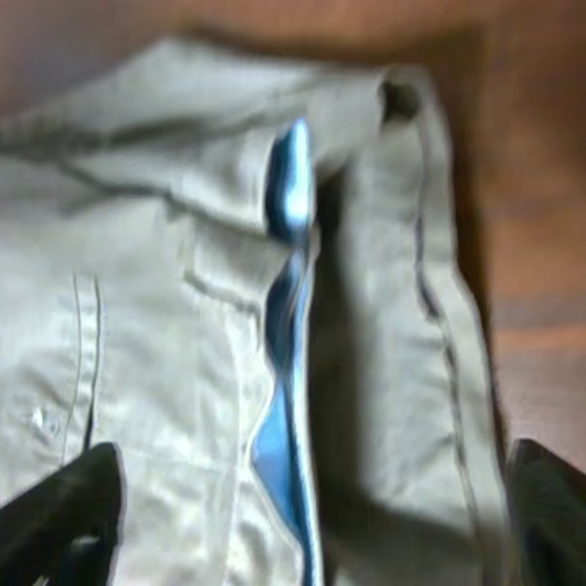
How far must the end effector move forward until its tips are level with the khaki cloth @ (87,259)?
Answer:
136 millimetres in the pointing direction.
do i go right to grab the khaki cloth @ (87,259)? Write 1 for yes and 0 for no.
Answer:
0
